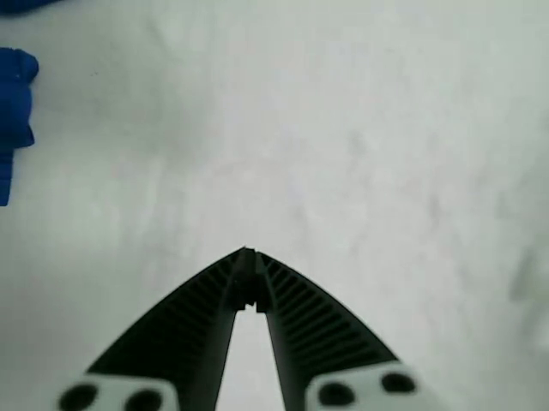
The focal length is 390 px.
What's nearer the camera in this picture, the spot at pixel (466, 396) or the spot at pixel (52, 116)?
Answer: the spot at pixel (52, 116)
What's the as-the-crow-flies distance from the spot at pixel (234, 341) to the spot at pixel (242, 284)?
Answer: approximately 8.3cm
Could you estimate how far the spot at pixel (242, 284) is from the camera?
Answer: approximately 11.3cm
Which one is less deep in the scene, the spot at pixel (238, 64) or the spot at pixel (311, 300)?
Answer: the spot at pixel (311, 300)
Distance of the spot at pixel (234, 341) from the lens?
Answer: approximately 18.4cm
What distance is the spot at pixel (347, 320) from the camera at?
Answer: approximately 9.5cm
